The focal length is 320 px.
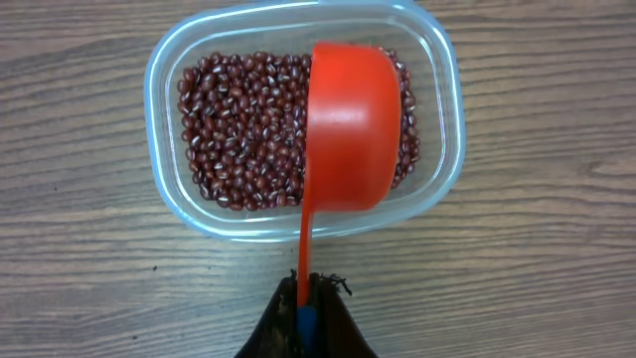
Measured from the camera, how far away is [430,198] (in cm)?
16.4

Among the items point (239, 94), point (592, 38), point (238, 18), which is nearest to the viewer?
point (238, 18)

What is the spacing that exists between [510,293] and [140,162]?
28.9 cm

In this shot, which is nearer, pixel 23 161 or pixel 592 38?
pixel 23 161

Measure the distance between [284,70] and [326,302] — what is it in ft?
0.496

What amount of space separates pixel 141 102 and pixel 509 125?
0.887 feet

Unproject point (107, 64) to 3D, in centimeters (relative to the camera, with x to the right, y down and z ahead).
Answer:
(-14.6, -8.0, 22.5)

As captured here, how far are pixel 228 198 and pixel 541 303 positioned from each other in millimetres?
246

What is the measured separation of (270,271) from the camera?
0.762 feet

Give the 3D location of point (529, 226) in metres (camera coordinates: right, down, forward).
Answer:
(0.163, 0.037, 0.244)

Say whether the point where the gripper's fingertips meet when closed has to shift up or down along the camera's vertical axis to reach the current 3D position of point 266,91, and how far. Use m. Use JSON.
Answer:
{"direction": "up", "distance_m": 0.085}

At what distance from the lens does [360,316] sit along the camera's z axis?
0.776 ft

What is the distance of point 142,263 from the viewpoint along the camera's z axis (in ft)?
0.745

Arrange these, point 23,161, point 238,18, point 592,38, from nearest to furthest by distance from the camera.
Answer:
1. point 238,18
2. point 23,161
3. point 592,38

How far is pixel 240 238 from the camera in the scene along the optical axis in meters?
0.159

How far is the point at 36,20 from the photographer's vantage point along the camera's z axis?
22.2 centimetres

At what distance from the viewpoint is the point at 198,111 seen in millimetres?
181

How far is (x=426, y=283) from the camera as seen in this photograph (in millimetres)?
239

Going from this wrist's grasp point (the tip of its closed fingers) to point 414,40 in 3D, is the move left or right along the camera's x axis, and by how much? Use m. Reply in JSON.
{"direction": "right", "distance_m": 0.054}

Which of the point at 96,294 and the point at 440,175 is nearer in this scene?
the point at 440,175

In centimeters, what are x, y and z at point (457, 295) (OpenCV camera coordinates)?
(10.7, 8.9, 24.1)

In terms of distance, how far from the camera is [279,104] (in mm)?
192

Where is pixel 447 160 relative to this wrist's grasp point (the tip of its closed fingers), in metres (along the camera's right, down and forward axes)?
(0.069, -0.044, 0.072)

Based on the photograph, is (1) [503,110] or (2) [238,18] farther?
(1) [503,110]

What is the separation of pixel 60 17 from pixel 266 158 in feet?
0.599

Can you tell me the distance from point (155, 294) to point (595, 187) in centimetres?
33.9

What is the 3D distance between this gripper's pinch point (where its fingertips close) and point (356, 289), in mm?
152
